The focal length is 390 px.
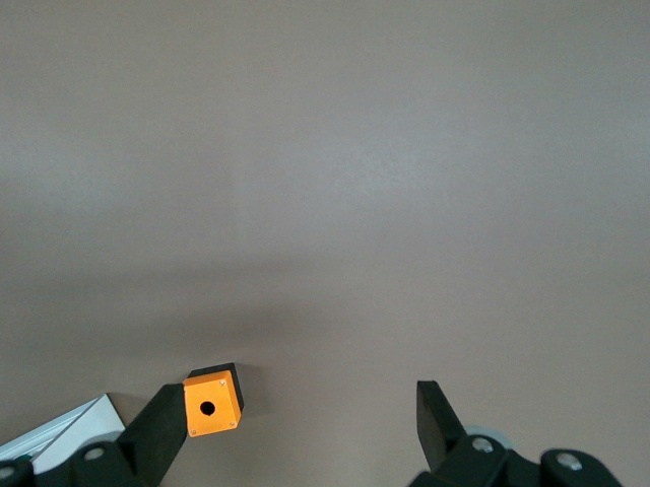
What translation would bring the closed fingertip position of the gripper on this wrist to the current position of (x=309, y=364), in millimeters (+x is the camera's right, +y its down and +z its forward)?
(-19, 134, 471)

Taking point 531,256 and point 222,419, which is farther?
point 531,256

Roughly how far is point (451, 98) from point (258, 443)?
632mm

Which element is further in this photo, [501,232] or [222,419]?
[501,232]

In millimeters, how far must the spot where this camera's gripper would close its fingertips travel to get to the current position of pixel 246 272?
467

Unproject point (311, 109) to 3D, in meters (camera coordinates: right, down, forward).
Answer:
(-0.024, -0.205, 0.591)

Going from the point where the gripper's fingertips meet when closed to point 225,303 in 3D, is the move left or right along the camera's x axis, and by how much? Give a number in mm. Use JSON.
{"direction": "left", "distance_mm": 149}

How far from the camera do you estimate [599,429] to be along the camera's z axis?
25.89 inches

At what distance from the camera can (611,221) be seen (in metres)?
0.62

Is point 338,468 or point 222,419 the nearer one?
point 222,419

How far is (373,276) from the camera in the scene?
0.62 m

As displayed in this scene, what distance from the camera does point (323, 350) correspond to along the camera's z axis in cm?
63.2

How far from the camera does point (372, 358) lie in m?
0.64

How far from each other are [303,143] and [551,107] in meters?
0.39

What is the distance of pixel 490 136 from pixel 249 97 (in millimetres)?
371

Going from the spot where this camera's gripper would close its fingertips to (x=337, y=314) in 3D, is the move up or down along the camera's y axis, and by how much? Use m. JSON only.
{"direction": "down", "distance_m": 0.050}

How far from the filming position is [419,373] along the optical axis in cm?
64.0

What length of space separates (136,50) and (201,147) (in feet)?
0.56

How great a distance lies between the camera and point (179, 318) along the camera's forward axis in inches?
24.45

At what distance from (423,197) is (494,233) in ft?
0.42

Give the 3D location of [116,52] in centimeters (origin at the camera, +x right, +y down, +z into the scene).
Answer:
(-31.2, -28.6, 57.5)

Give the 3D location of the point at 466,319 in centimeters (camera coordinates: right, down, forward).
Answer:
(22.4, 11.9, 63.2)

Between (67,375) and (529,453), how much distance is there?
30.49 inches

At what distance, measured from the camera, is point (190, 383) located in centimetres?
58.0

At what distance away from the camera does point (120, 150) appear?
0.59m
